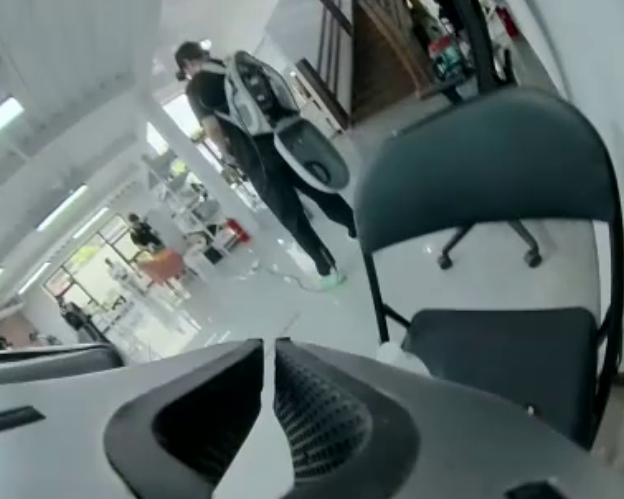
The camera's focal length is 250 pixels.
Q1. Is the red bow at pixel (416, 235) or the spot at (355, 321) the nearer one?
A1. No red bow in this image.

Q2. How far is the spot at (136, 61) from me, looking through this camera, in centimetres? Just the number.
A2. 198.9

